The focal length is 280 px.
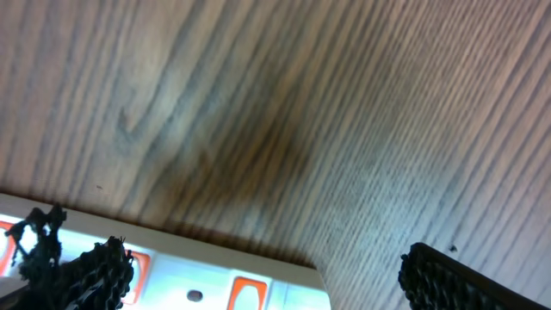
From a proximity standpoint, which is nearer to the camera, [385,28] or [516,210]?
[385,28]

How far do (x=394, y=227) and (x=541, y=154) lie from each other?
0.087 meters

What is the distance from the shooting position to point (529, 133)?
5.70 inches

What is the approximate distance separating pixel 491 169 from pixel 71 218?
21.1cm

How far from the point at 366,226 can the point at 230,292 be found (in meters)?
0.077

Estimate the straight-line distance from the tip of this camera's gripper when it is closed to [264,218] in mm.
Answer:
50

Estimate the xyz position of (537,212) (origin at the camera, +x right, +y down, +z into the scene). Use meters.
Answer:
(0.147, 0.033, 0.154)

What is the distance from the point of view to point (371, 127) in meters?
0.139

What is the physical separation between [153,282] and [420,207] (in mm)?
137

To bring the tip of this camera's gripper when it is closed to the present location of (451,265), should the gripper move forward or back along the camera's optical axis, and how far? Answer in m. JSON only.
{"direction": "back", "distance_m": 0.020}

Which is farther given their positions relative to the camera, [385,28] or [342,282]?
[342,282]

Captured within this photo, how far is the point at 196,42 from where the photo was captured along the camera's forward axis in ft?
0.416

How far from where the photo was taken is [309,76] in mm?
132

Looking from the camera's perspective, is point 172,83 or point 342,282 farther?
point 342,282

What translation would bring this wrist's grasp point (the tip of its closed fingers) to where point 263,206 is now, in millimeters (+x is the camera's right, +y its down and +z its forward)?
(-4, -8, 48)

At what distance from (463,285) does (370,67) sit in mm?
98

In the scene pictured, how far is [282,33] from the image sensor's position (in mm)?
128

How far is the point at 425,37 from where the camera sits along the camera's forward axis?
0.132m

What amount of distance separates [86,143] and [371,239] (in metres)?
0.152

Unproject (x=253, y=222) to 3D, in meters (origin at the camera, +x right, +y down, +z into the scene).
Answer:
(-0.010, 0.036, 0.144)

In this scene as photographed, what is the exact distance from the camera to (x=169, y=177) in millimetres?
137

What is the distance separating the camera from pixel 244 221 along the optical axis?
144 mm

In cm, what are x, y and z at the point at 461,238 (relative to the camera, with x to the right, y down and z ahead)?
(10.4, 4.7, 15.4)

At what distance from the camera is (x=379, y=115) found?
0.138 m

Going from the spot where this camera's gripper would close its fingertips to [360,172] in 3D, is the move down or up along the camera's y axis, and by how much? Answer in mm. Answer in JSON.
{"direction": "up", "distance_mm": 25}
